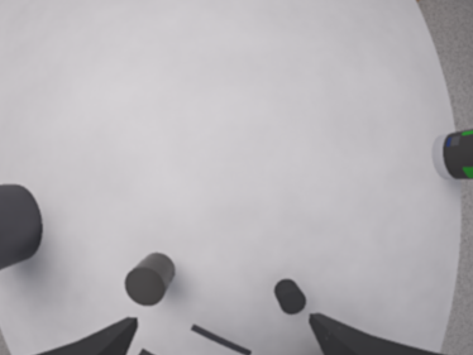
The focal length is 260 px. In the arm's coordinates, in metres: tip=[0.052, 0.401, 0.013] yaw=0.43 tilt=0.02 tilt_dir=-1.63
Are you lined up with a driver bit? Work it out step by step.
Driver bit: at (220, 340)
Where the gripper would land: (223, 278)
Gap right in the picture ≈ -0.003 m
Gap up in the picture ≈ -0.052 m
Picture right, in the arm's axes = (cos(yaw), sin(yaw)) = (cos(0.43), sin(0.43)) = (0.909, 0.417)
Picture up, in the arm's axes = (-sin(yaw), cos(yaw)) = (-0.417, 0.909)
Move = gap right · picture right + gap up · picture up = -0.003 · (0.909, 0.417) + (-0.052) · (-0.417, 0.909) = (0.019, -0.049) m
Goal = tip + move = (0.052, 0.401) + (0.019, -0.049) = (0.071, 0.352) m
Distance to move = √(0.019² + (-0.049)²) = 0.053 m
Lined up (within 0.02 m)? 0.053 ≥ 0.02, so no
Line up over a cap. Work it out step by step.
Cap: at (290, 297)
Where the gripper would land: (223, 278)
Gap right in the picture ≈ 0.045 m
Gap up in the picture ≈ -0.007 m
Picture right, in the arm's axes = (cos(yaw), sin(yaw)) = (cos(0.43), sin(0.43)) = (0.909, 0.417)
Picture up, in the arm's axes = (-sin(yaw), cos(yaw)) = (-0.417, 0.909)
Move = gap right · picture right + gap up · picture up = 0.045 · (0.909, 0.417) + (-0.007) · (-0.417, 0.909) = (0.044, 0.012) m
Goal = tip + move = (0.052, 0.401) + (0.044, 0.012) = (0.096, 0.413) m
Distance to move = √(0.044² + 0.012²) = 0.046 m
Already lined up (within 0.02 m)? 0.046 ≥ 0.02, so no
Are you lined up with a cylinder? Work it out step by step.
Cylinder: at (149, 279)
Where the gripper would land: (223, 278)
Gap right in the picture ≈ -0.046 m
Gap up in the picture ≈ 0.013 m
Picture right, in the arm's axes = (cos(yaw), sin(yaw)) = (cos(0.43), sin(0.43)) = (0.909, 0.417)
Picture up, in the arm's axes = (-sin(yaw), cos(yaw)) = (-0.417, 0.909)
Move = gap right · picture right + gap up · picture up = -0.046 · (0.909, 0.417) + 0.013 · (-0.417, 0.909) = (-0.047, -0.007) m
Goal = tip + move = (0.052, 0.401) + (-0.047, -0.007) = (0.005, 0.394) m
Distance to move = √((-0.047)² + (-0.007)²) = 0.048 m
Lined up (within 0.02 m)? 0.048 ≥ 0.02, so no
